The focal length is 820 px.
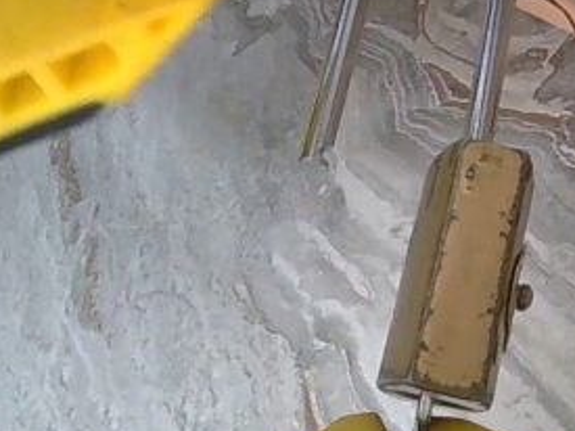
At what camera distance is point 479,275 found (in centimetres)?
8.3

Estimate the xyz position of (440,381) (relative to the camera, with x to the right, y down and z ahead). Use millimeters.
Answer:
(15, 16, 79)

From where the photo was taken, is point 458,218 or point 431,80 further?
point 431,80

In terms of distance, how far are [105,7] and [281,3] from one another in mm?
127

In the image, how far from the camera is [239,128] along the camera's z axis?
0.231 m

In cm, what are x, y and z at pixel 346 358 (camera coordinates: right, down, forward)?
(1.2, 2.9, 16.8)

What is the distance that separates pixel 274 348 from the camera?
18.2 centimetres

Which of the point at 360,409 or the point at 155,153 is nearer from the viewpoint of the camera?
the point at 360,409

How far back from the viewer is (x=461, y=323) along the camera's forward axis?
0.081m

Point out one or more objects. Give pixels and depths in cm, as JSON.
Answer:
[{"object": "padlock", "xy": [458, 283], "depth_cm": 8.2}]

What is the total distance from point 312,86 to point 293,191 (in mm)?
33

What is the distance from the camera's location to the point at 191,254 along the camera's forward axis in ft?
0.712

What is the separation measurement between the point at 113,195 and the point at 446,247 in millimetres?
184

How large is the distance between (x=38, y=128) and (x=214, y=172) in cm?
8.4

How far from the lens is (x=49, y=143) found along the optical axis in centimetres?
29.9

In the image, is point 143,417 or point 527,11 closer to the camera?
point 527,11

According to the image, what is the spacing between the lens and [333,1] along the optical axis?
0.760ft

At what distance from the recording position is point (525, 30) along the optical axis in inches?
7.02
